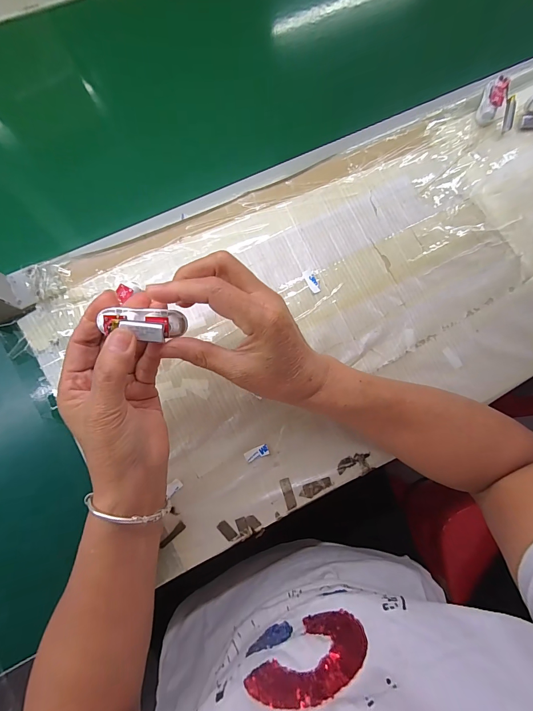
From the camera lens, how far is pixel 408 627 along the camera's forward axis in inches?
9.26

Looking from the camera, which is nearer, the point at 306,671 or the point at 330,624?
the point at 306,671

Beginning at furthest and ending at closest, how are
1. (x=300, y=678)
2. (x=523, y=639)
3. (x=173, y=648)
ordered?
(x=173, y=648), (x=300, y=678), (x=523, y=639)

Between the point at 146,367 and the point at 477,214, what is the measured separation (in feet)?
1.325

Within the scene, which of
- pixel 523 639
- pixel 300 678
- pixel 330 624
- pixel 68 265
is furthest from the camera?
pixel 68 265

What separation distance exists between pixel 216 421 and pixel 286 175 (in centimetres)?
28.5

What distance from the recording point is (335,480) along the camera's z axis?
0.323m

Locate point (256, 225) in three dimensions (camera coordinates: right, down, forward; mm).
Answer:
(-11, -145, 360)

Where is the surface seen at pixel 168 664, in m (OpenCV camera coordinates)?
(-0.117, 0.369, 0.388)

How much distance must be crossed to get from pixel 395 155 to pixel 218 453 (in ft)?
1.292

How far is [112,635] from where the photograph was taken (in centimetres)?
24.0

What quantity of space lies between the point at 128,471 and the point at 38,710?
188 mm

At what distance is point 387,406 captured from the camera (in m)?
0.271

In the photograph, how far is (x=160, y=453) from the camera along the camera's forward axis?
26.1 centimetres

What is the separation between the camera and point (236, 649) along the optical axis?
325mm

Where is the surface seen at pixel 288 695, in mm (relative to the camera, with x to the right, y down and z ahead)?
(15, 234, 223)

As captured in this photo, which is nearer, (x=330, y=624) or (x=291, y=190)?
(x=330, y=624)

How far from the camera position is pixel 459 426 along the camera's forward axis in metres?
0.270

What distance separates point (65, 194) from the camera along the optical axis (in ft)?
2.180

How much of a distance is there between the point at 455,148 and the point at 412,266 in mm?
163

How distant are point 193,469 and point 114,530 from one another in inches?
3.59

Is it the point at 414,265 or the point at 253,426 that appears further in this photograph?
the point at 414,265

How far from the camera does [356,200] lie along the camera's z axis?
0.372 meters
